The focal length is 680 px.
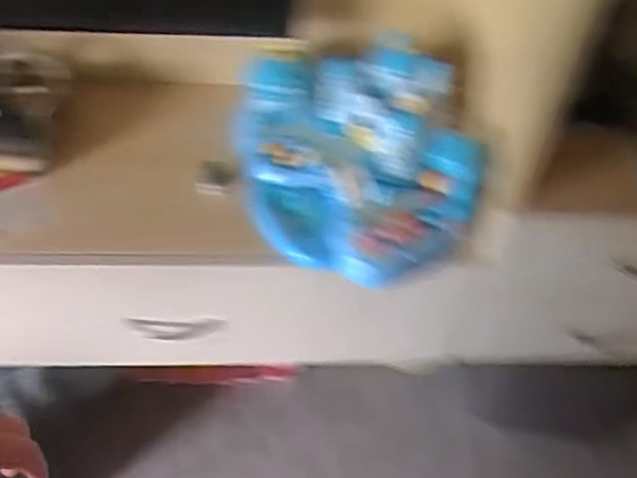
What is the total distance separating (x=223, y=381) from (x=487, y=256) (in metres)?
0.72

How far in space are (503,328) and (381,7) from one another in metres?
0.51

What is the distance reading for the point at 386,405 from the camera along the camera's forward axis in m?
1.40

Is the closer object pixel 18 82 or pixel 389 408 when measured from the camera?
pixel 18 82

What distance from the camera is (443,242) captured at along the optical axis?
85.1cm

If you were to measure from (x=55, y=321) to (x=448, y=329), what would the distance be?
0.56 m

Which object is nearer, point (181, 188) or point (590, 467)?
point (181, 188)

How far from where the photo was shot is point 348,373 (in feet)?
4.63

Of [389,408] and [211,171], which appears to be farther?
[389,408]

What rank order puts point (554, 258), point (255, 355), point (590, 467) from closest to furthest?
point (554, 258) < point (255, 355) < point (590, 467)

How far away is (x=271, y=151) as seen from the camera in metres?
0.94

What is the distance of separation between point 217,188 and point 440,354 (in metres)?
0.43

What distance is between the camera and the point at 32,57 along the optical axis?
3.157 ft

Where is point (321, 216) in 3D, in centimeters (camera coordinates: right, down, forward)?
(0.4, -3.0, 91.0)

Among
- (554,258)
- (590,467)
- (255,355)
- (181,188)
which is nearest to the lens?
(554,258)

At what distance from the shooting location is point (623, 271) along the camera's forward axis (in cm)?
87.5

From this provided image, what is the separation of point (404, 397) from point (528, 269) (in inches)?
24.20

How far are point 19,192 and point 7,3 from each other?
0.65 metres

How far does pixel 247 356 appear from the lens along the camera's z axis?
1.04 m

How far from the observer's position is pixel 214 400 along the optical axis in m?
1.37

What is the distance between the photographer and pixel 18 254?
0.88 m

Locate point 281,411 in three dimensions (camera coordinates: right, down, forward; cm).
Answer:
(-7.5, 35.2, 138.8)

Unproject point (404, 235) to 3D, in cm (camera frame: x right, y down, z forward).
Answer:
(11.0, -0.5, 86.3)
